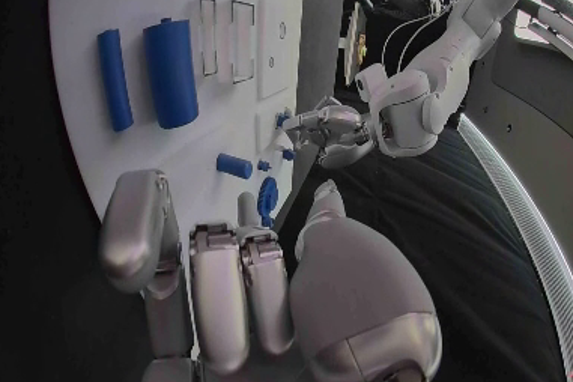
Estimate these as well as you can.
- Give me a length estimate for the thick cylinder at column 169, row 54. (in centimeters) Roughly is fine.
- Around 6 centimeters long.
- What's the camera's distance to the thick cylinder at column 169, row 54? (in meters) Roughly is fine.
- Approximately 0.10 meters.
